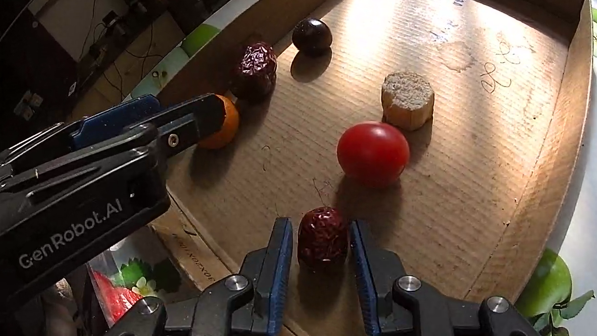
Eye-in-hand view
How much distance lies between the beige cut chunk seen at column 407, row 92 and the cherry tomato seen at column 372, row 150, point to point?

Best guess: 0.041 metres.

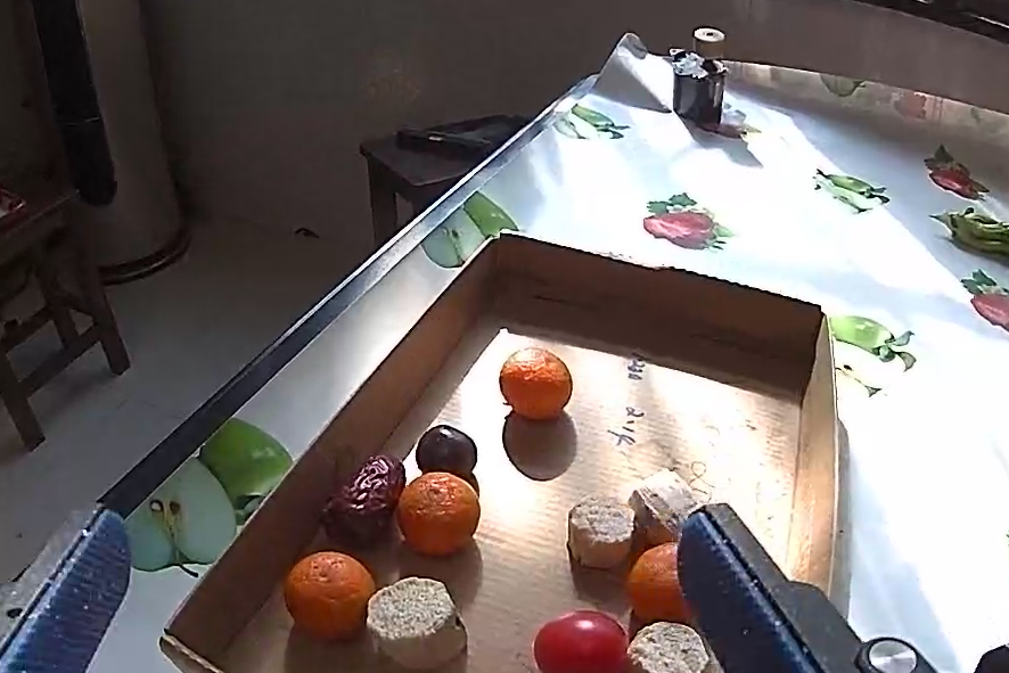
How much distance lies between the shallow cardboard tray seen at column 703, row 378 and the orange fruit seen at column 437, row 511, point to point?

Best guess: 0.174 metres.

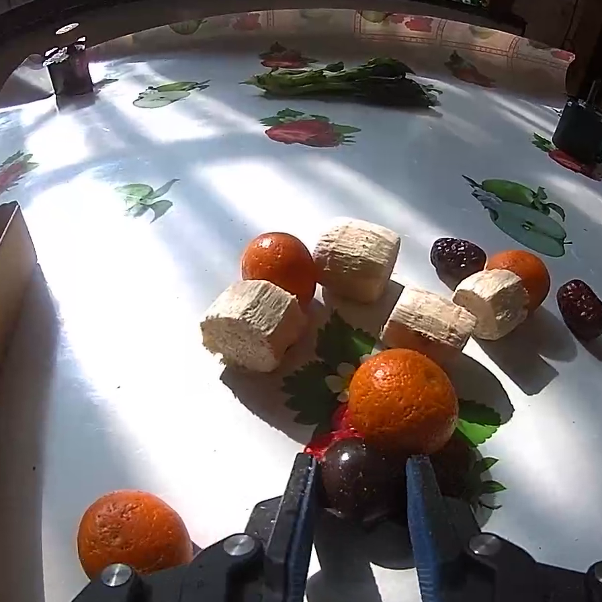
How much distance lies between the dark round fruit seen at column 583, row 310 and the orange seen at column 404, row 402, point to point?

Best guess: 0.118 metres.

